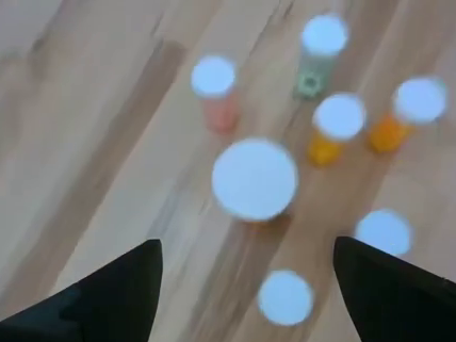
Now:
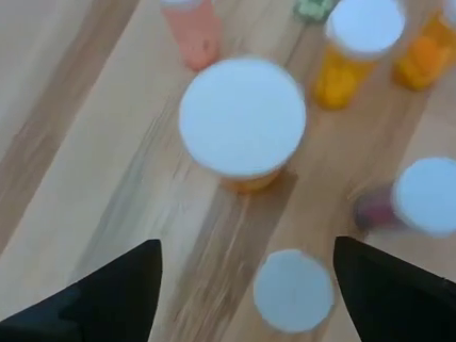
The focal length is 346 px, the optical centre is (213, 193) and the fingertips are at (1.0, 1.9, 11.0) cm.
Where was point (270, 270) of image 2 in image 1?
[272, 284]
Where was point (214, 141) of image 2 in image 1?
[236, 196]
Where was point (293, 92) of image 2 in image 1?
[288, 165]
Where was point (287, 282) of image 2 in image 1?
[283, 293]
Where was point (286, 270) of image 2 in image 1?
[282, 285]
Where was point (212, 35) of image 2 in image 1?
[231, 108]
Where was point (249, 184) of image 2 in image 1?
[256, 223]
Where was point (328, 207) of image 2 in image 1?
[315, 239]
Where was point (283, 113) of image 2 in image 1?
[280, 180]
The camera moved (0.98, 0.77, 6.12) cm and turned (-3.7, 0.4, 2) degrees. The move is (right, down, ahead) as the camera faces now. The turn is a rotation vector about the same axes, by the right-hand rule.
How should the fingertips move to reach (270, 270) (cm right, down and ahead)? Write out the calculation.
In image 1: (272, 284)
Lens distortion: small
With the camera's turn undone = (272, 284) rotated by (3.7, -0.4, -2) degrees = (271, 258)
Disparity in y = 258 − 270 = -12 px
Pixels from centre = 258 − 193 = 65 px
Depth = (focal length × move down − pixels from centre × move ahead) ÷ disparity = (346 × 0.77 − 65 × 6.12) ÷ (-12) = (266.42 − 397.8) ÷ (-12) = -131.38 ÷ (-12) = 10.9 cm
Right of the camera = (x − centre x) × depth ÷ focal length = (270 − 213) × 10.9 ÷ 346 = 1.8 cm
Down from the camera = (y − centre y) × depth ÷ focal length = (270 − 193) × 10.9 ÷ 346 = 2.4 cm
Offset = (right, down, depth) − fingertips = (1.8, 2.4, 10.9) − (1.0, 1.9, 11.0) = (0.8, 0.5, -0.1) cm
Would closing now pinch that exact spot? yes
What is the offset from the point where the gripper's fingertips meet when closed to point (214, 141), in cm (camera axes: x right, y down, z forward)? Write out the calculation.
In image 1: (236, 196)
Lens distortion: small
With the camera's turn undone = (236, 196) rotated by (3.7, -0.4, -2) degrees = (233, 173)
Disparity in y = 173 − 141 = 32 px
Pixels from centre = 173 − 193 = -20 px
Depth = (focal length × move down − pixels from centre × move ahead) ÷ disparity = (346 × 0.77 − (-20) × 6.12) ÷ 32 = (266.42 − (-122.4)) ÷ 32 = 388.82 ÷ 32 = 12.2 cm
Right of the camera = (x − centre x) × depth ÷ focal length = (214 − 213) × 12.2 ÷ 346 = 0.0 cm
Down from the camera = (y − centre y) × depth ÷ focal length = (141 − 193) × 12.2 ÷ 346 = -1.8 cm
Offset = (right, down, depth) − fingertips = (0.0, -1.8, 12.2) − (1.0, 1.9, 11.0) = (-1.0, -3.7, 1.2) cm
Would closing now pinch that exact spot? no
